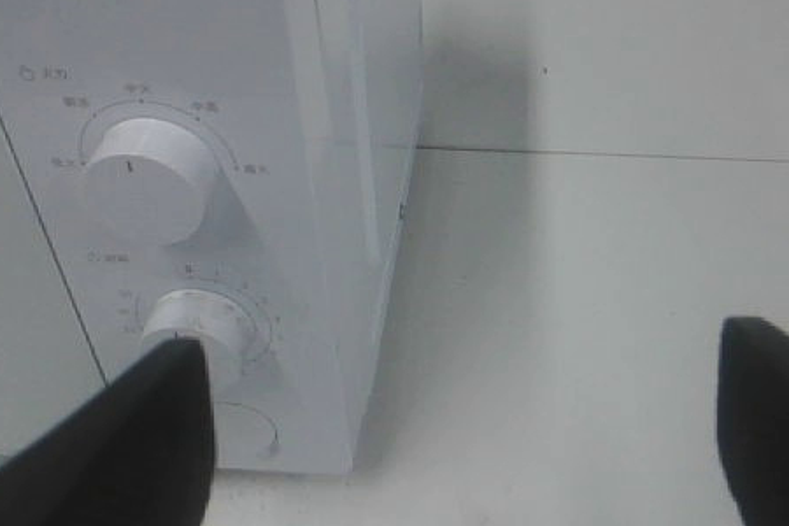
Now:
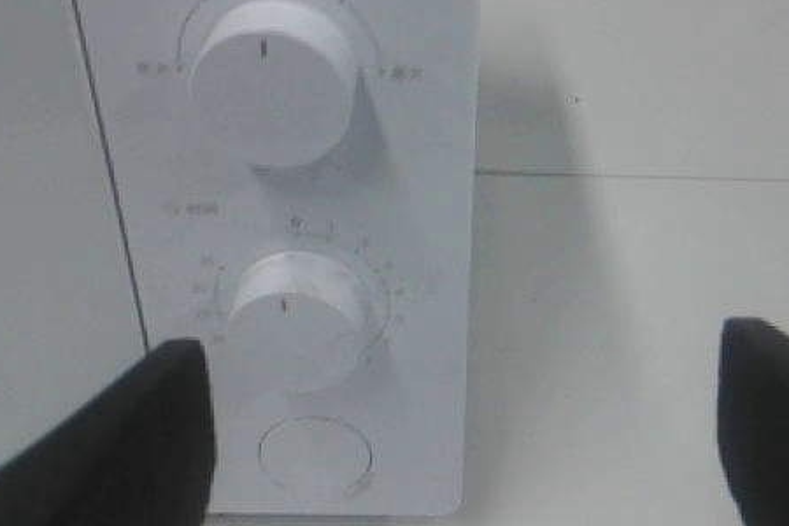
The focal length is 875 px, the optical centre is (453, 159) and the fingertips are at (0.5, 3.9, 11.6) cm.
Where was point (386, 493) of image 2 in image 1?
[292, 457]
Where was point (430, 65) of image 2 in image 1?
[273, 164]
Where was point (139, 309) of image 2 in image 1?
[82, 324]
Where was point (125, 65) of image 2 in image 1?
[43, 159]
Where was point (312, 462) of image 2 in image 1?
[231, 433]
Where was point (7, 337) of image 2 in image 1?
out of view
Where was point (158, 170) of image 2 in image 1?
[79, 231]
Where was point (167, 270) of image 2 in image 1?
[97, 298]
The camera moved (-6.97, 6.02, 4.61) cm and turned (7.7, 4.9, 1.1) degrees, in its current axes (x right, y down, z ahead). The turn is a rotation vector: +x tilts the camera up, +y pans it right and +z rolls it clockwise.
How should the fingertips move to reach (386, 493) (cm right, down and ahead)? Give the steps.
Match in image 1: (292, 457)
Lens distortion: small
Corrected for the turn = (292, 457) rotated by (-7.7, -4.9, -1.1) degrees = (209, 607)
Parallax in x = 209 - 386 = -177 px
Pixels from centre = 209 - 453 = -244 px
Depth = (focal length * move right - pixels from centre * move ahead) / parallax = (875 * (-6.97) - (-244) * 4.61) / (-177) = (-6098.75 - (-1124.84)) / (-177) = -4973.91 / (-177) = 28.1 cm
Right of the camera = (x - centre x) * depth / focal length = (386 - 453) * 28.1 / 875 = -2.2 cm
Down from the camera = (y - centre y) * depth / focal length = (493 - 159) * 28.1 / 875 = 10.7 cm
From the fingertips = (right, down, depth) - fingertips = (-2.2, 10.7, 28.1) - (0.5, 3.9, 11.6) = (-2.7, 6.8, 16.5) cm
Would closing now pinch that exact spot? no
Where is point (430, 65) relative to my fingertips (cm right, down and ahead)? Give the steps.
Match in image 1: (273, 164)
Lens distortion: small
Corrected for the turn = (273, 164) rotated by (-7.7, -4.9, -1.1) degrees = (192, 288)
Parallax in x = 192 - 430 = -238 px
Pixels from centre = 192 - 453 = -261 px
Depth = (focal length * move right - pixels from centre * move ahead) / parallax = (875 * (-6.97) - (-261) * 4.61) / (-238) = (-6098.75 - (-1203.21)) / (-238) = -4895.54 / (-238) = 20.6 cm
Right of the camera = (x - centre x) * depth / focal length = (430 - 453) * 20.6 / 875 = -0.5 cm
Down from the camera = (y - centre y) * depth / focal length = (65 - 159) * 20.6 / 875 = -2.2 cm
From the fingertips = (right, down, depth) - fingertips = (-0.5, -2.2, 20.6) - (0.5, 3.9, 11.6) = (-1.0, -6.1, 9.0) cm
Would closing now pinch that exact spot? no
